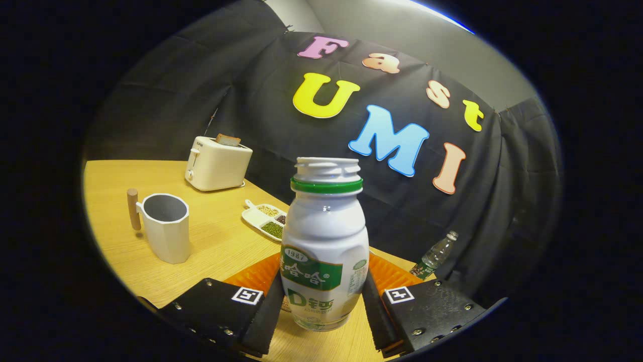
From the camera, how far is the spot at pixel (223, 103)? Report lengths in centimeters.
Its depth is about 89.7 centimeters.
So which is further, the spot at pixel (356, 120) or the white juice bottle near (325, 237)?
It would be the spot at pixel (356, 120).
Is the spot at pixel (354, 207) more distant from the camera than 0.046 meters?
yes
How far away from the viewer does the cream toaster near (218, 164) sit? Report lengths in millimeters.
The camera is 423 millimeters from the cream toaster near (218, 164).
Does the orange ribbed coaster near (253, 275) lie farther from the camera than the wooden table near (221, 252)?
no
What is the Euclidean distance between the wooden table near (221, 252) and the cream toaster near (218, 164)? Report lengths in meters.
Looks like 0.311 meters.
